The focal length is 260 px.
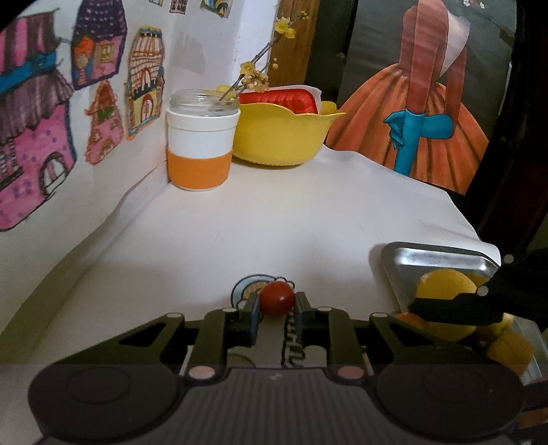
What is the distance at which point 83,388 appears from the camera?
0.040 meters

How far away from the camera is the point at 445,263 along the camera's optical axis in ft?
0.797

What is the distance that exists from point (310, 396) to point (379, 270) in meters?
0.198

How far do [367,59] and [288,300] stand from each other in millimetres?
699

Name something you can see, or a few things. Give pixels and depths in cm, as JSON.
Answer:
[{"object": "yellow bowl", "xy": [284, 137], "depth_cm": 30.7}, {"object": "metal tray", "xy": [435, 264], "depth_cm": 24.2}, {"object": "small red fruit", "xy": [278, 298], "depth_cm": 15.0}, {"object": "white bench", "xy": [240, 226], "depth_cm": 24.4}]

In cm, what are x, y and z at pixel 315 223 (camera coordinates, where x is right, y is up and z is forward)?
(4.3, 1.5, 27.0)

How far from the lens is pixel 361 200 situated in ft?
1.110

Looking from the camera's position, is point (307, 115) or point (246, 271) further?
point (307, 115)

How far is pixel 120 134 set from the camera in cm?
16.0

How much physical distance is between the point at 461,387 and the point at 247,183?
0.304 m

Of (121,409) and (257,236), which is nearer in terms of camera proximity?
(121,409)

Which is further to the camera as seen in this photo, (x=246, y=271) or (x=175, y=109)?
(x=175, y=109)

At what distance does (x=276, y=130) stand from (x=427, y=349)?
291mm

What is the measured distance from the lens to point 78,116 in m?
0.106

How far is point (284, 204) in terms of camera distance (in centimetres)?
29.1

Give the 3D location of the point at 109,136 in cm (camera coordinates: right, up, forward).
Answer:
(-12.1, 7.3, 14.6)

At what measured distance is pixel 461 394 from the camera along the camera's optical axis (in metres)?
0.039

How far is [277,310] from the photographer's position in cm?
15.0
